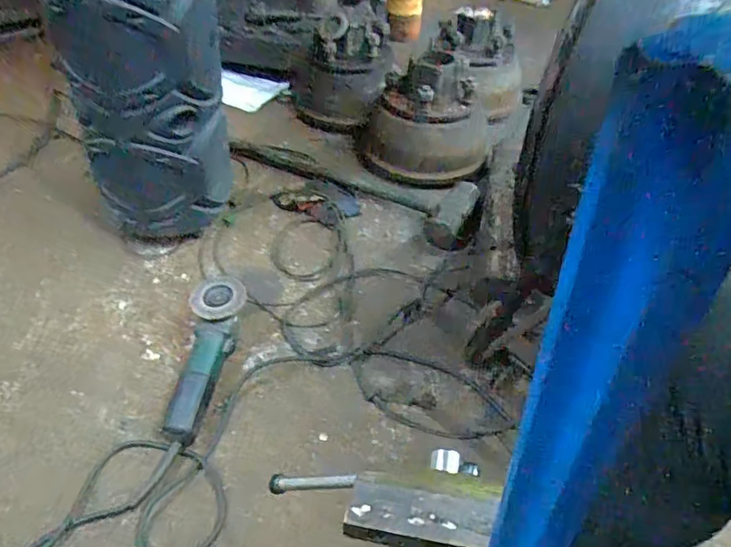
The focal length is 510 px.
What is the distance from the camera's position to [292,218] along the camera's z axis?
3.905ft

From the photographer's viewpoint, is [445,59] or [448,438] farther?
[445,59]

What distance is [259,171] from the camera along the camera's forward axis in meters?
1.331

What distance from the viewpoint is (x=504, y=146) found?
4.149 ft

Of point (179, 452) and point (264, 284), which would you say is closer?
point (179, 452)

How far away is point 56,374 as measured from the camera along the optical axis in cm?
90.4

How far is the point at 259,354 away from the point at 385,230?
1.361ft

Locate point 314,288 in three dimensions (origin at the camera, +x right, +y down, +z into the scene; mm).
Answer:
(-105, 30, 1050)

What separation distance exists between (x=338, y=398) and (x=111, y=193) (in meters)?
0.601

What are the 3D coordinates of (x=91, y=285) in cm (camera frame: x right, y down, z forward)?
(-55.9, 2.5, 104.7)

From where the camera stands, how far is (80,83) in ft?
2.823

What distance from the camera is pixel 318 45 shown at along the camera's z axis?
4.395ft

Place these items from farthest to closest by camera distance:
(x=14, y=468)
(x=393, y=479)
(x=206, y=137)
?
(x=206, y=137) → (x=14, y=468) → (x=393, y=479)

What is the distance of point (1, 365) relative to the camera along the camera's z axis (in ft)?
2.996

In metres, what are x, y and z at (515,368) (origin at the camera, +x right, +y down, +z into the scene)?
(0.254, 0.160, 0.870)

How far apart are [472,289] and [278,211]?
489 millimetres

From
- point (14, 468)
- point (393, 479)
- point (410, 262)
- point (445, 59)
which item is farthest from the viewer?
point (445, 59)

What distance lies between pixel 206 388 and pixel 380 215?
0.575m

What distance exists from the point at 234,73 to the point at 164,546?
1.330 metres

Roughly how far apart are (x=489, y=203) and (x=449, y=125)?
0.220 m

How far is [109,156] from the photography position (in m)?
0.952

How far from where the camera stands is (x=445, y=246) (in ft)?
3.772

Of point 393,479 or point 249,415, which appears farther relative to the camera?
point 249,415
